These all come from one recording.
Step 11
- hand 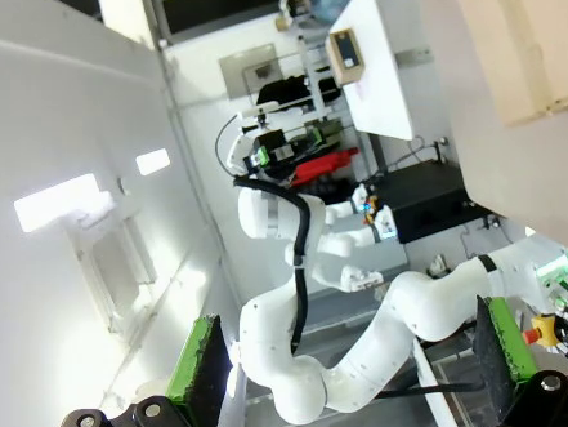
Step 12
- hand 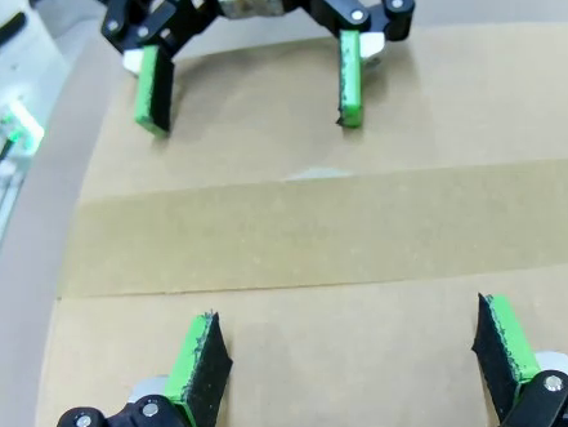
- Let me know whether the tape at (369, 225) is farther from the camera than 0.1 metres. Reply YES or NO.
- YES
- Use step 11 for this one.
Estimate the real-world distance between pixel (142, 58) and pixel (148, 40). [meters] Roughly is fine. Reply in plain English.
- Around 0.4 metres, point to point.
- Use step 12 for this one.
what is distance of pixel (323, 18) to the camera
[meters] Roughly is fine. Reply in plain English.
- The depth is 0.2 metres.
